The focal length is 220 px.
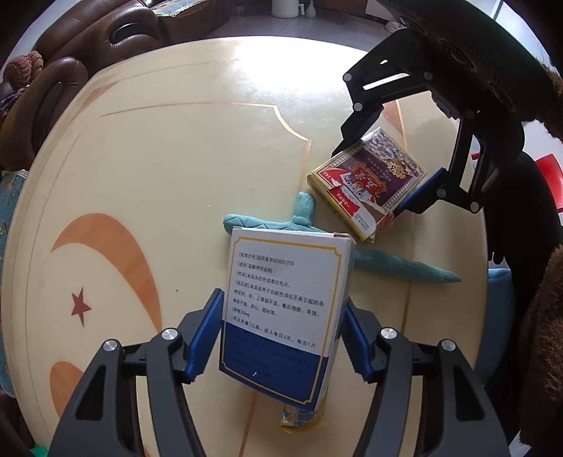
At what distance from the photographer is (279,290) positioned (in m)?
0.093

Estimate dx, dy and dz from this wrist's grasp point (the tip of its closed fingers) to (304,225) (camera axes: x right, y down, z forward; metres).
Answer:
(0.017, -0.043, 0.011)

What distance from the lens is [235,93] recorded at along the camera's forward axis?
0.656ft

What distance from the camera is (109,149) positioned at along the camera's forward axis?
0.186 meters

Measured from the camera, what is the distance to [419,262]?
0.470 feet

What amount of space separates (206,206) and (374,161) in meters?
0.137

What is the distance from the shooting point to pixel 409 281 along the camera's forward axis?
0.478 ft

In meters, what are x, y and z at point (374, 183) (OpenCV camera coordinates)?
(0.071, -0.040, 0.146)

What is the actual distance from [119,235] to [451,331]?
0.310 meters

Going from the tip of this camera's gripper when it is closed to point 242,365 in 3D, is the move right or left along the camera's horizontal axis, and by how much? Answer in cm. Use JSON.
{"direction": "left", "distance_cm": 1.9}

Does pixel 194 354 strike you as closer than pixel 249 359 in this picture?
Yes

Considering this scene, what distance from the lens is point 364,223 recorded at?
139mm

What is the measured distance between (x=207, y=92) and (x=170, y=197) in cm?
14.1

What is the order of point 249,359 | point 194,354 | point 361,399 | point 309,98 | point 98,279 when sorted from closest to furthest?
point 194,354 → point 249,359 → point 361,399 → point 98,279 → point 309,98

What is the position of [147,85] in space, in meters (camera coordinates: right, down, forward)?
(-0.199, -0.229, 0.219)

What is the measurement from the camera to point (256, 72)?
0.212 metres

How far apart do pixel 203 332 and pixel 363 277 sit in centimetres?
11.5

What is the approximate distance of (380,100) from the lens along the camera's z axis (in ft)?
0.405

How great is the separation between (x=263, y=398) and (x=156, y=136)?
0.262 meters

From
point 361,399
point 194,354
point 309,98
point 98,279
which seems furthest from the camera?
point 309,98

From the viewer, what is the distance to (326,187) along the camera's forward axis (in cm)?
14.6

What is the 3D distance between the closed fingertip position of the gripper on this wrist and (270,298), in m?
0.037

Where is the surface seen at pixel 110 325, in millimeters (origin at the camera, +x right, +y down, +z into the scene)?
(-148, 78, 135)

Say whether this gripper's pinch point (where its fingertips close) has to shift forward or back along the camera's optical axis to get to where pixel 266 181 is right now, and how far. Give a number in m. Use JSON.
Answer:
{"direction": "forward", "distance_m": 0.038}

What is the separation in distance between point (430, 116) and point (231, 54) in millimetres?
296
